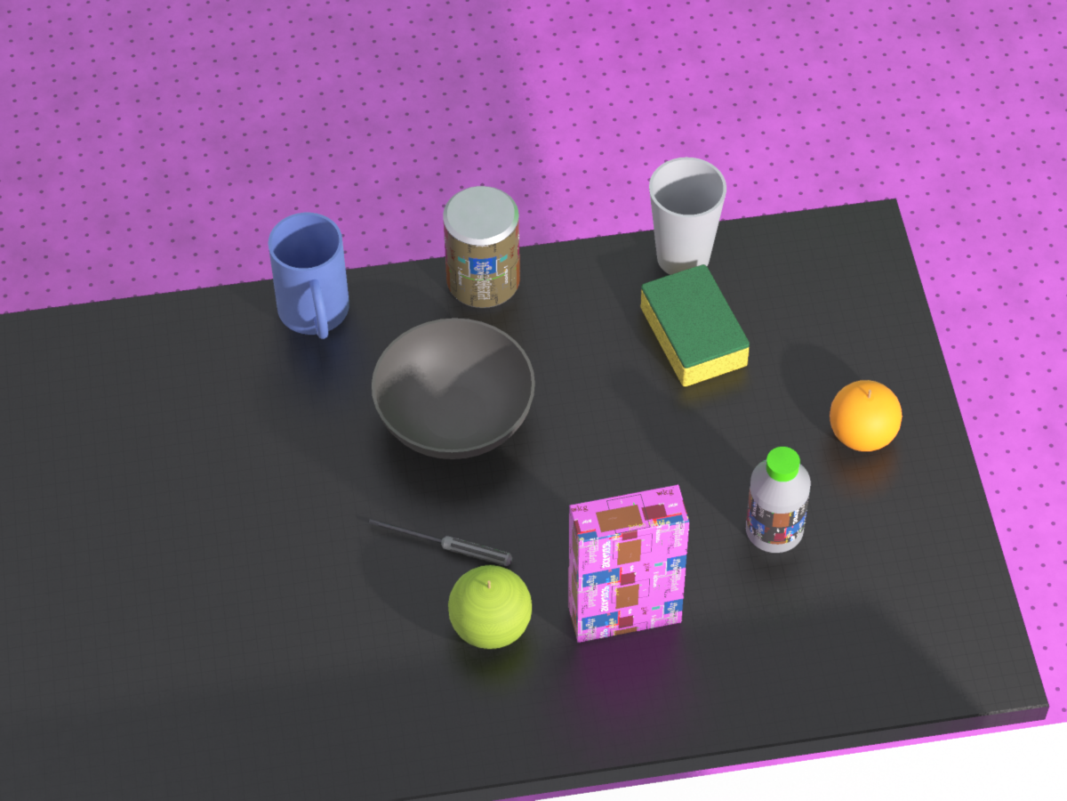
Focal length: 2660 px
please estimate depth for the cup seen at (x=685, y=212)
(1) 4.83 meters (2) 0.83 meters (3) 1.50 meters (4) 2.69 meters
(4) 2.69 meters
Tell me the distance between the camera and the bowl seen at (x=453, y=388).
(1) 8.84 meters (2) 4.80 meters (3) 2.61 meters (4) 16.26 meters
(3) 2.61 meters
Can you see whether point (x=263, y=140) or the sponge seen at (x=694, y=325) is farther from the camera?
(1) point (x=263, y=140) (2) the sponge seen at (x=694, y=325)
(1) point (x=263, y=140)
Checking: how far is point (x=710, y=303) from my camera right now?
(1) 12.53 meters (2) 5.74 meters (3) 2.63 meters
(3) 2.63 meters
